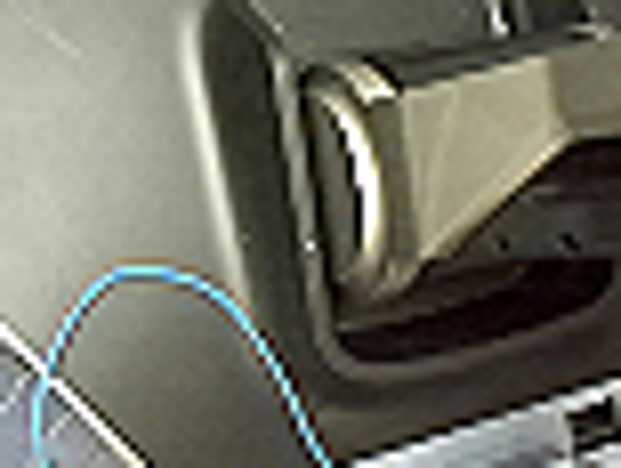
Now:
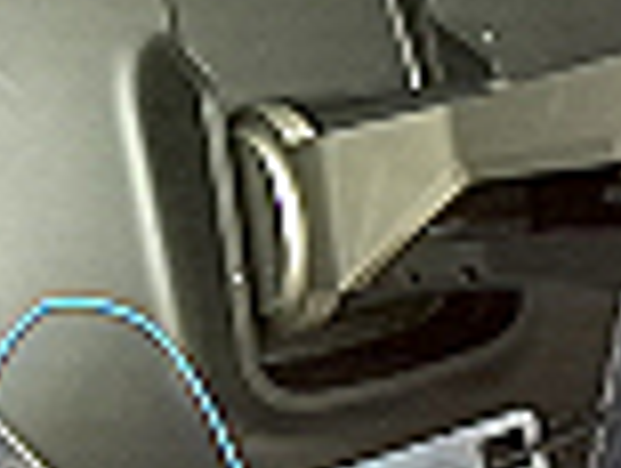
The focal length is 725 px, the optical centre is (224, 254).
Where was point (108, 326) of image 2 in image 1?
[176, 295]
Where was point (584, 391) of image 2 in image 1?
out of view
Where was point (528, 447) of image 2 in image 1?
[618, 422]
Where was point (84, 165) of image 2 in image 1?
[149, 130]
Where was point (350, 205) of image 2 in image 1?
[433, 168]
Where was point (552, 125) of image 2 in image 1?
out of view
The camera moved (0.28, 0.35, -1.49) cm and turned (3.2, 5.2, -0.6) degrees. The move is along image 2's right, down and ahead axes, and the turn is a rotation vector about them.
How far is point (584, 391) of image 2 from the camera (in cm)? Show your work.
Match in image 1: out of view, so can't triangulate
Estimated depth ~ 50.9 cm
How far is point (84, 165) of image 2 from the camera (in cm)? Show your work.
Match in image 1: (149, 130)
Lens distortion: small
With the camera's turn undone = (149, 130) rotated by (-3.2, -5.2, 0.6) degrees = (84, 169)
Shift in y = 169 - 165 = 4 px, too small to triangulate
Estimated depth ~ 39.3 cm
